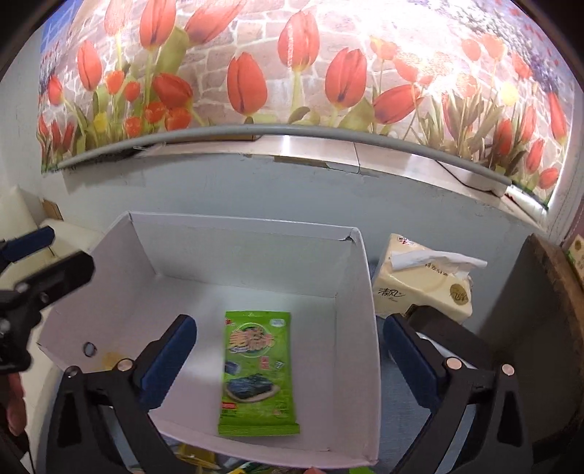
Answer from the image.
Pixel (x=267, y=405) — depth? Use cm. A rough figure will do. 18cm
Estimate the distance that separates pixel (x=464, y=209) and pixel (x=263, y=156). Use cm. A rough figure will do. 39cm
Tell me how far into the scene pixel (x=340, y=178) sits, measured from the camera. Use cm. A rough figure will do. 35cm
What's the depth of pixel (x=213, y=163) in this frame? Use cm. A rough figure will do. 38cm
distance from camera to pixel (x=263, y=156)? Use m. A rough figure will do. 0.36m
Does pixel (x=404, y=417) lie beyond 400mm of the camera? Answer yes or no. No
